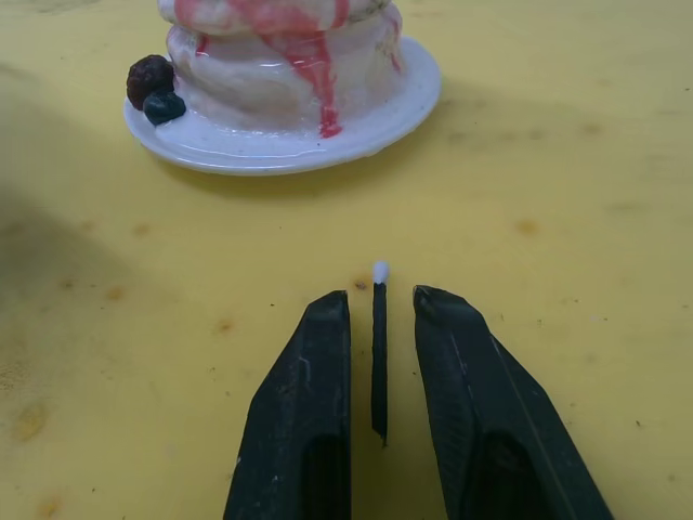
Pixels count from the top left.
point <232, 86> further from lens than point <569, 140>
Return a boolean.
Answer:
false
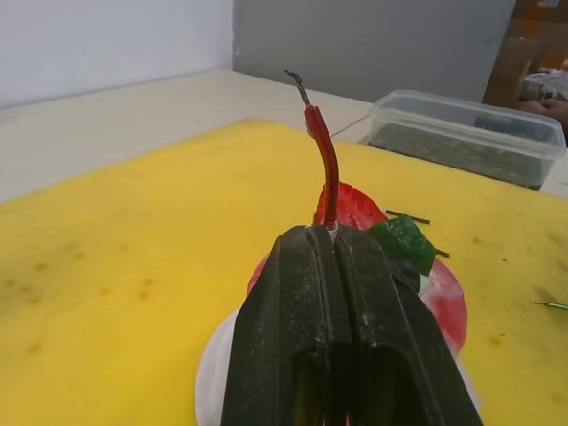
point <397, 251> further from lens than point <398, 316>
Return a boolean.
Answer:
true
